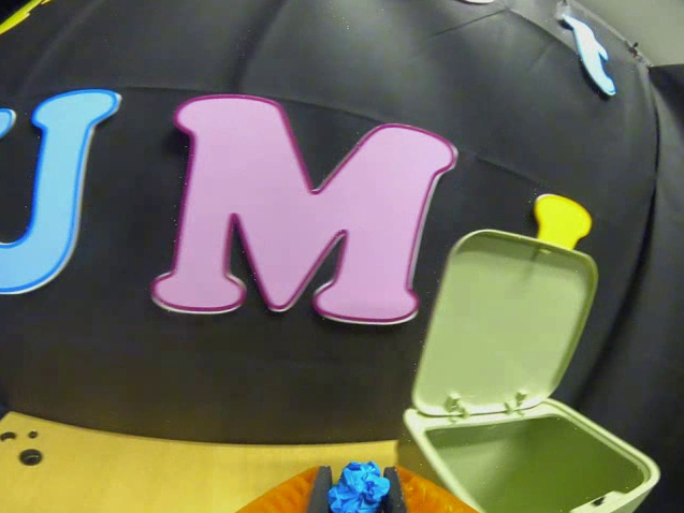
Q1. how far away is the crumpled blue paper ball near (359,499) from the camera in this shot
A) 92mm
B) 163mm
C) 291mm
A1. A

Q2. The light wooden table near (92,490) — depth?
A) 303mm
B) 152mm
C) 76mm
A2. A

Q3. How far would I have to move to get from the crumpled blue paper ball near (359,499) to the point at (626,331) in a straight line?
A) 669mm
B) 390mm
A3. A

